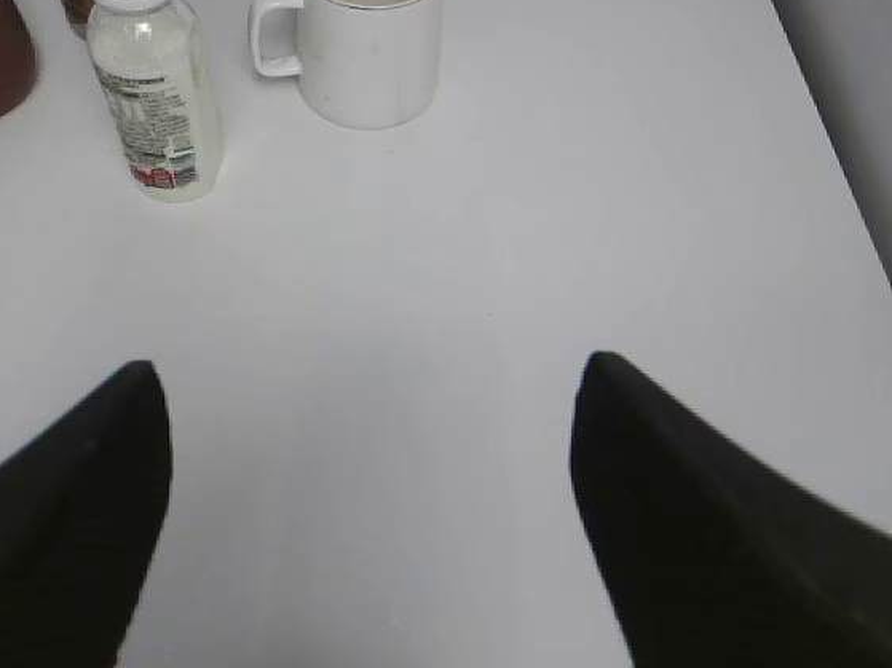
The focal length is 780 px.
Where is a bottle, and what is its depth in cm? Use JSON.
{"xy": [142, 26], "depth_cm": 36.1}
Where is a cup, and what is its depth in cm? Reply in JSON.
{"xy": [390, 70], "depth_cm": 45.1}
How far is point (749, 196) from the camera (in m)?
0.46
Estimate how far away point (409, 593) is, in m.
0.32
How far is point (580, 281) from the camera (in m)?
0.42
